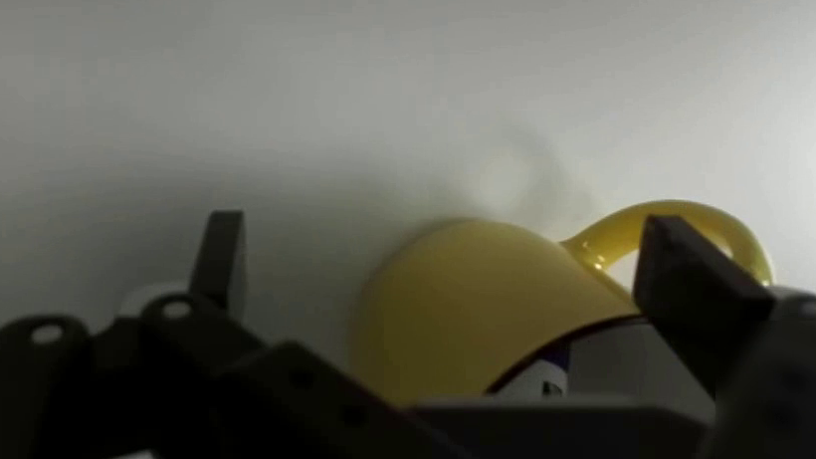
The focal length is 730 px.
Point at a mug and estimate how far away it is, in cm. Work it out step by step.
Position in the image: (488, 291)
Edges: (349, 353), (721, 210)
Size in the image = √((721 − 349)² + (353 − 210)²) = 399 px
Physical size ≈ 12.1 cm
Distance from the camera = focal length × physical size ÷ size in the image = 730 × 12.1 ÷ 399 = 22.1 cm
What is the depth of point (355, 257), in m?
0.244
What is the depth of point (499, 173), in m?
0.248
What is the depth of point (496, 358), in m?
0.176
